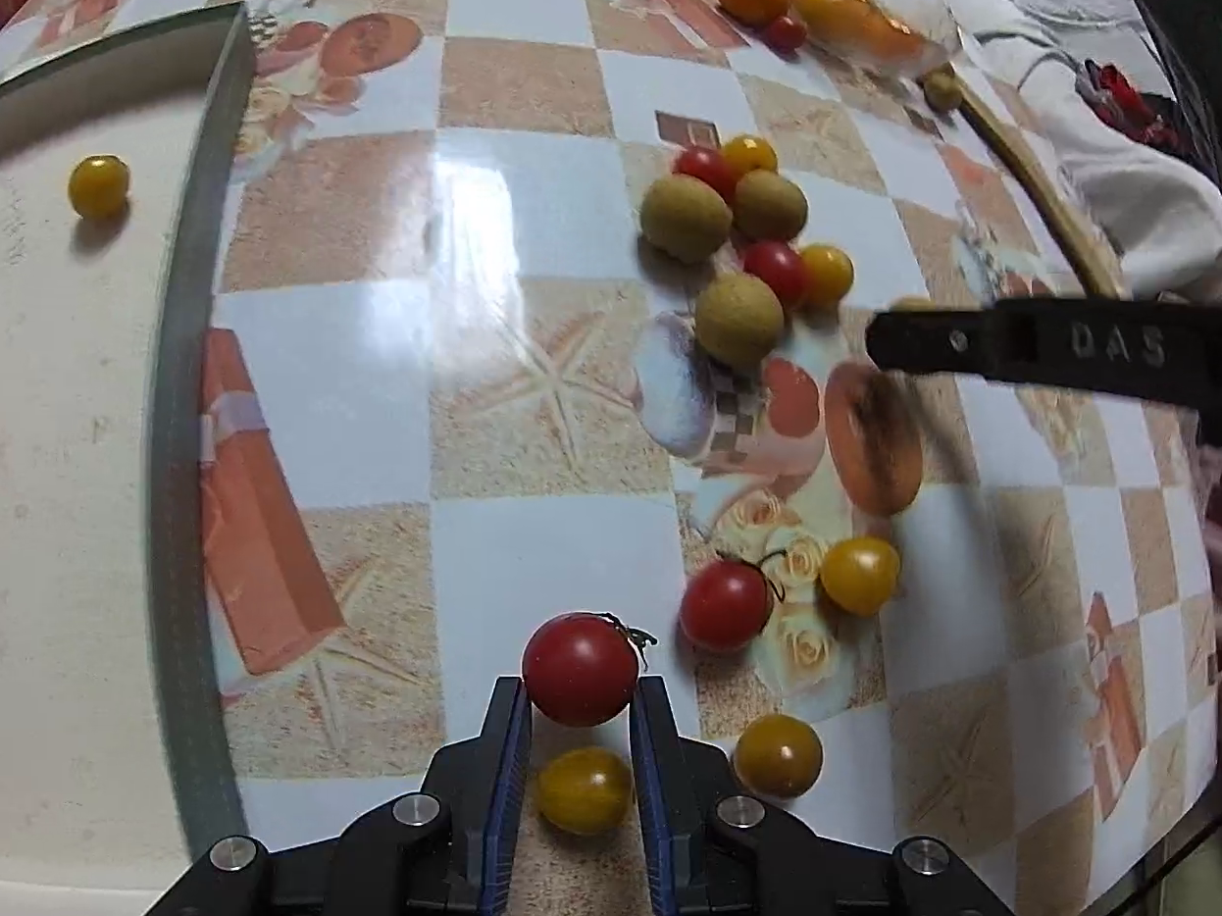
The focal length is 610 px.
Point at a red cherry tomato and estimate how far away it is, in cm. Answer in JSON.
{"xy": [581, 667], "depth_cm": 10.6}
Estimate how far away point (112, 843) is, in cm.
10.6
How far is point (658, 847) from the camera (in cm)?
7.0
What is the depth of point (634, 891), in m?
0.136
